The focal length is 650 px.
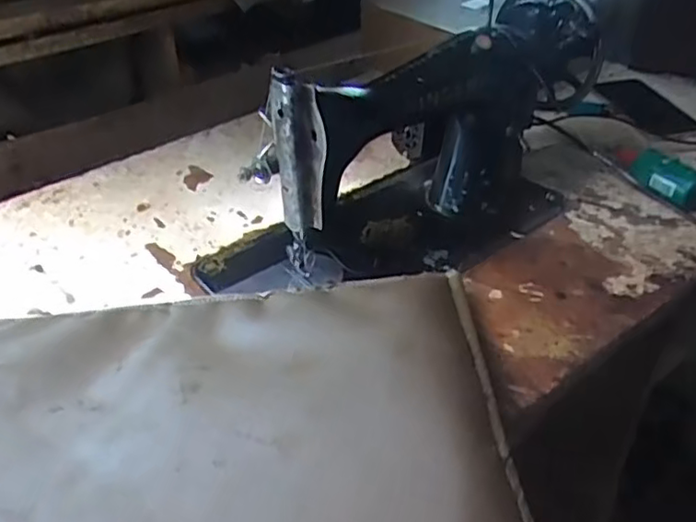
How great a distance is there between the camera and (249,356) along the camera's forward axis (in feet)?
1.573

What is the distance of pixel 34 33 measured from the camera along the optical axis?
29.29 inches

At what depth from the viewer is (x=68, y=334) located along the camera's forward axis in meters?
0.519

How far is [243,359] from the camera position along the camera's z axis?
479mm

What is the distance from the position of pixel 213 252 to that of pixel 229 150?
0.203 meters

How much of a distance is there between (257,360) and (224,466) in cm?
9.7

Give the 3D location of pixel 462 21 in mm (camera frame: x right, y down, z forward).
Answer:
(184, -384, 1026)

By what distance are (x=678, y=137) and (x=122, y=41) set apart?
722 millimetres

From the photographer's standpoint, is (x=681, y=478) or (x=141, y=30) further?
(x=681, y=478)

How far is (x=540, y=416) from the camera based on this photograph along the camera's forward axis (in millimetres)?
483

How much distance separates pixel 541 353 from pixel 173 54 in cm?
63.5

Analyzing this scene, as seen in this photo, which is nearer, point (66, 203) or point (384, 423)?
point (384, 423)

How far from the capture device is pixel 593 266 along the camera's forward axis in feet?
2.021

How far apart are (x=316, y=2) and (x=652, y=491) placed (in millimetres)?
1032

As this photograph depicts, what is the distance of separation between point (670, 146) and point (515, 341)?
1.405 ft

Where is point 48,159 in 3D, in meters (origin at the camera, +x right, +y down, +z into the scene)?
(-0.380, -0.129, 0.822)

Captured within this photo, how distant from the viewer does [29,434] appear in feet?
1.423

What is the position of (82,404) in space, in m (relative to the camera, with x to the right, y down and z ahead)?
(-0.187, 0.101, 0.460)

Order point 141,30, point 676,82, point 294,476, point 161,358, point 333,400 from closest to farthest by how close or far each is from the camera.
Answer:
point 294,476
point 333,400
point 161,358
point 141,30
point 676,82

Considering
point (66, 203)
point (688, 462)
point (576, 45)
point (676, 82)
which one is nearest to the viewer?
point (576, 45)

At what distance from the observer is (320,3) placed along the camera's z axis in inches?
37.70

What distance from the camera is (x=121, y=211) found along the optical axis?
0.709m
